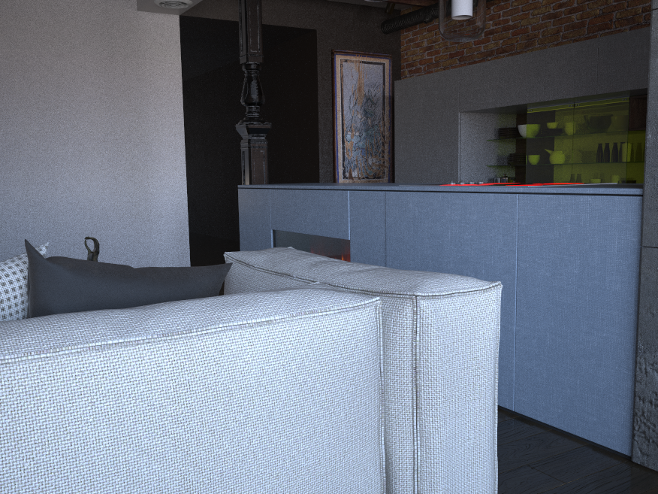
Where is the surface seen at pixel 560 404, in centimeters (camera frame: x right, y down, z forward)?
(79, 54, 229)

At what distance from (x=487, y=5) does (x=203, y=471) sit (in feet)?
20.5

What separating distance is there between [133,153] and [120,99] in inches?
19.6

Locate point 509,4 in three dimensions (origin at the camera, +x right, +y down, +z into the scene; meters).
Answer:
(1.68, -2.25, 6.27)

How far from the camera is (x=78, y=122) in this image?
5.92 meters

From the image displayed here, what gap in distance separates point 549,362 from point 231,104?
7.50 m

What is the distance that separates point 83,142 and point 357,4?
10.9 ft

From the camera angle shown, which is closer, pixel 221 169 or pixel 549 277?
pixel 549 277

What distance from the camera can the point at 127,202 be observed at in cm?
620

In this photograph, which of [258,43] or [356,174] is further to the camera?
[356,174]

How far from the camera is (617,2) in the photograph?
17.5 feet

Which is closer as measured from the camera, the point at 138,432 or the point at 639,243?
the point at 138,432

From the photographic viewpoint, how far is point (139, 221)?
20.6 feet

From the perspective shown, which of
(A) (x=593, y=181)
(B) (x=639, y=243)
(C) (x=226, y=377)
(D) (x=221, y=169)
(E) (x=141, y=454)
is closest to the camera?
(E) (x=141, y=454)

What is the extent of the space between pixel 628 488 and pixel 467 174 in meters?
4.37

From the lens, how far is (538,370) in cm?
236

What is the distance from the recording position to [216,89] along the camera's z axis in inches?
375

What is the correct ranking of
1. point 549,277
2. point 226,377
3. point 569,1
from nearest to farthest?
point 226,377 < point 549,277 < point 569,1

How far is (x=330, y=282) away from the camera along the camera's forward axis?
1.68m

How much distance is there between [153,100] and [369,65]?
248 cm

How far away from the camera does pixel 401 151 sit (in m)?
6.66

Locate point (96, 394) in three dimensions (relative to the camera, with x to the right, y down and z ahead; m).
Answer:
(-0.38, 0.24, 1.07)

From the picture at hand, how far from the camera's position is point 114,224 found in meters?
6.16
